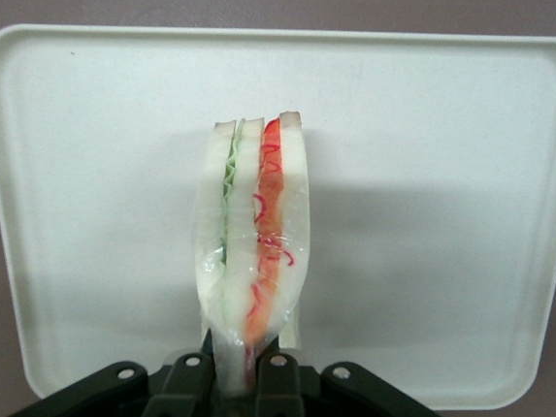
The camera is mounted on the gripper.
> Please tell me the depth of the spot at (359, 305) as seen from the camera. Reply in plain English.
Looking through the camera, the spot at (359, 305) is about 0.273 m away.
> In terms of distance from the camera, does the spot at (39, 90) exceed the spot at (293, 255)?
Yes
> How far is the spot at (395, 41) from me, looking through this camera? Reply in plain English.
Judging by eye, the spot at (395, 41) is 0.230 m from the camera.
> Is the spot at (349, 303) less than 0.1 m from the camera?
No
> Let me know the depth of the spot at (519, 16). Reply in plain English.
The photo places the spot at (519, 16) at a depth of 0.231 m.
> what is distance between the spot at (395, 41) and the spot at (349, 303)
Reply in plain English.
The spot at (349, 303) lies at a distance from the spot at (395, 41) of about 0.177 m.
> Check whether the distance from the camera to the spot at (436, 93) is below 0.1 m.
No
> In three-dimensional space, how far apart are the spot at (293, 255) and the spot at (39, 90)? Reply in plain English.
The actual distance between the spot at (293, 255) and the spot at (39, 90) is close to 0.202 m.
